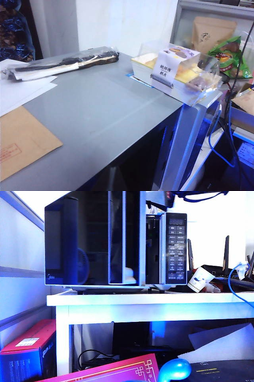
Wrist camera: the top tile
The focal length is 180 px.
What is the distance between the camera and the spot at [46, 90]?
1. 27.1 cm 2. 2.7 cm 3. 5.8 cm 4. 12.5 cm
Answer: 1
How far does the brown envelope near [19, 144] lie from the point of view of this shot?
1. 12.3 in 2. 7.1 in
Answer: 2
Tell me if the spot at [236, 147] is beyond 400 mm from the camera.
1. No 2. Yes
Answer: 2
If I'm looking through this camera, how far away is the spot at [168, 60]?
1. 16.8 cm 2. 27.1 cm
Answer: 2
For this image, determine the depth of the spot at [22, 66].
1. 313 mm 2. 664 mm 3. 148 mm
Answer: 1
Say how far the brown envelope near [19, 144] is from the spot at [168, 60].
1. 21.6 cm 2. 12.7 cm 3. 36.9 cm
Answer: 1
